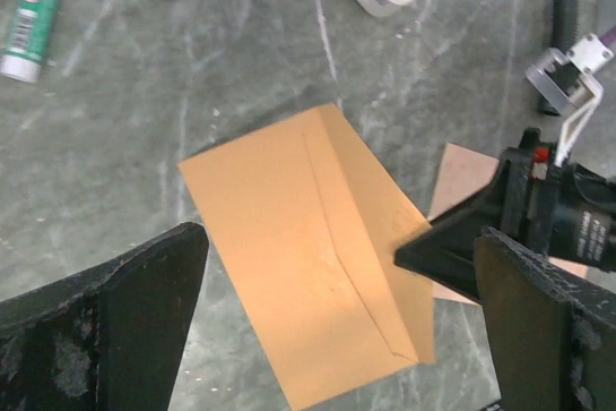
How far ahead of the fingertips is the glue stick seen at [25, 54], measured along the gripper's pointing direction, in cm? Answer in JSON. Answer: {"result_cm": 17.0}
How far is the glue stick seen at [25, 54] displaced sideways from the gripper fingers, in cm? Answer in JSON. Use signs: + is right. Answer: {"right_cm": -20.7}
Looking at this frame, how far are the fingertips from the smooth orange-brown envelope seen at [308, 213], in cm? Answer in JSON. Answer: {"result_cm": 21.7}
